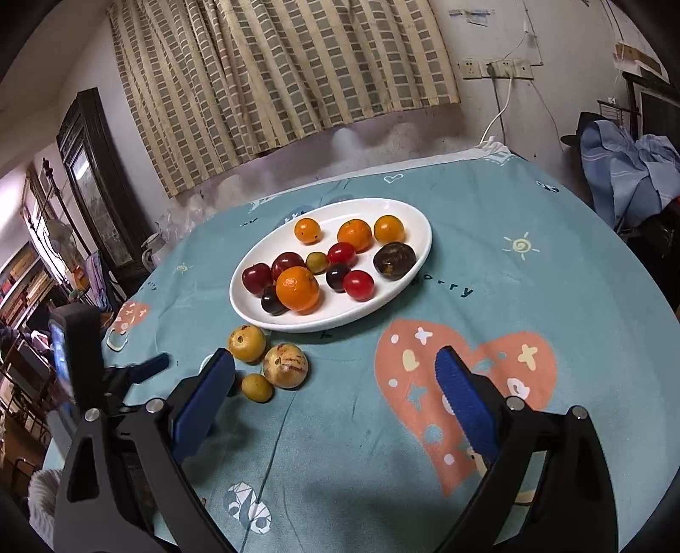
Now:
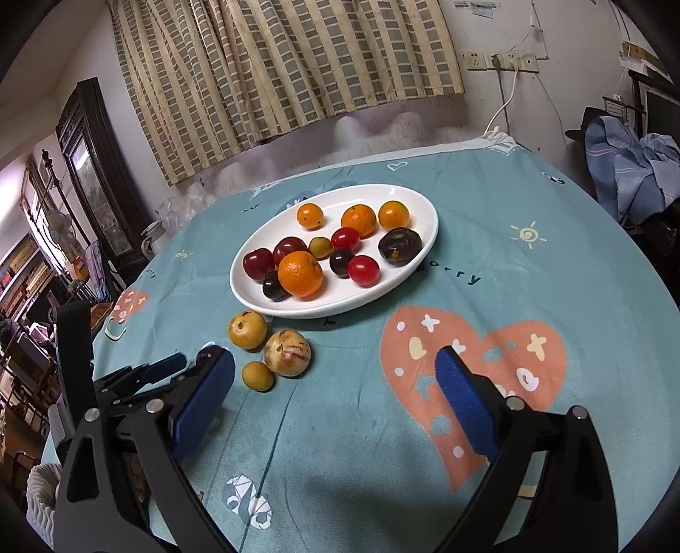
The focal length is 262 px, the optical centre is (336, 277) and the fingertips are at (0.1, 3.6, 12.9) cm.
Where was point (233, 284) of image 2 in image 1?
[233, 298]
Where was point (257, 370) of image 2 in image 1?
[256, 382]
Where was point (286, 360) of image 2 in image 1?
[284, 372]
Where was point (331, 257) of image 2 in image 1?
[328, 272]
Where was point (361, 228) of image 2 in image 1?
[356, 243]
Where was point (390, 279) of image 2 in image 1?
[385, 293]
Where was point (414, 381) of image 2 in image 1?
[407, 392]
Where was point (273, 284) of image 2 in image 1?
[271, 299]
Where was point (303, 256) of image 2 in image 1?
[300, 272]
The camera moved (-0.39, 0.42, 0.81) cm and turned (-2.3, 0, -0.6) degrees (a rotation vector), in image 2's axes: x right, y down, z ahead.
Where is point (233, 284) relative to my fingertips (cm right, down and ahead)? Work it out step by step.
Match in image 1: (233, 298)
Lens distortion: small
Corrected for the turn = (233, 298) rotated by (2.3, 0, 0.6) degrees = (233, 286)
Shift in y = 286 - 284 = 2 px, too small to triangulate
Depth ~ 28.3 cm
Right of the camera ~ -11.8 cm
Down from the camera ~ 0.7 cm
From the fingertips = (right, down, depth) - fingertips = (-11.8, 0.7, 28.3) - (0.1, 3.6, 12.9) = (-11.9, -2.9, 15.4) cm
Between the fingers? no
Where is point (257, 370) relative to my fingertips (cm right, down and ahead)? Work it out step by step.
Match in image 1: (256, 382)
Lens distortion: small
Corrected for the turn = (256, 382) rotated by (2.3, 0, 0.6) degrees = (256, 369)
Shift in x = 256 - 257 = -1 px, too small to triangulate
Depth ~ 20.1 cm
Right of the camera ~ -6.6 cm
Down from the camera ~ 7.7 cm
From the fingertips = (right, down, depth) - fingertips = (-6.6, 7.7, 20.1) - (0.1, 3.6, 12.9) = (-6.7, 4.1, 7.2) cm
Between the fingers? no
